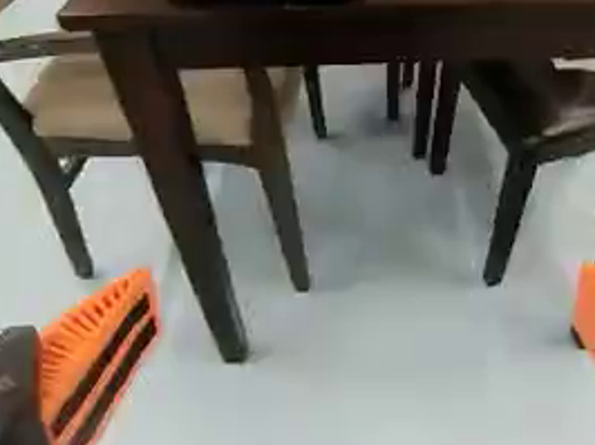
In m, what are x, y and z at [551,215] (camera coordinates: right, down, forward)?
(0.580, -0.015, 1.153)

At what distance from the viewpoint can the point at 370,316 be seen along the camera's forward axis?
1038mm

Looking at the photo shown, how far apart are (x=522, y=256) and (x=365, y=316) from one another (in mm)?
362

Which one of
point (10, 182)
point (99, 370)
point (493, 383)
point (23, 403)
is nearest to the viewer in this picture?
point (23, 403)

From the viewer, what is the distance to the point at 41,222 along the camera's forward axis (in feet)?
4.31

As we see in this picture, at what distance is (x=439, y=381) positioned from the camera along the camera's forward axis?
0.93m

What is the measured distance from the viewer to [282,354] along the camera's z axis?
1.01 meters

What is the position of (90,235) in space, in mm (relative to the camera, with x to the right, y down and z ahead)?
(-449, 24, 1259)

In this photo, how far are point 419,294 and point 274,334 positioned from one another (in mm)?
293

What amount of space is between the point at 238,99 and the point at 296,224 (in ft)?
0.81

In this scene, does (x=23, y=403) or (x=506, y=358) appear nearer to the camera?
(x=23, y=403)

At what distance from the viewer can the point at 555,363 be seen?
93.0 cm

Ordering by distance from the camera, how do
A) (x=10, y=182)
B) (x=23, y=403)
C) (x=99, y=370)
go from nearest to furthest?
(x=23, y=403) < (x=99, y=370) < (x=10, y=182)

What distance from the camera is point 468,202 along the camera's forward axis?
120.9cm

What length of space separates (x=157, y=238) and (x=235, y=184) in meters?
0.23

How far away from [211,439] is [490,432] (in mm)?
454

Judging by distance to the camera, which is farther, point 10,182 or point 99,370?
point 10,182

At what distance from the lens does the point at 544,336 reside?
96.5 cm

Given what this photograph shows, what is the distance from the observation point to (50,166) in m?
0.98

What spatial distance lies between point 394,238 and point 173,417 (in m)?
0.55

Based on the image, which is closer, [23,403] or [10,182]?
[23,403]

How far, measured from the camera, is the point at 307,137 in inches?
56.95

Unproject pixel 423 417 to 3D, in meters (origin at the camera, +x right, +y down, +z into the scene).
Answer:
(0.215, 0.322, 0.898)
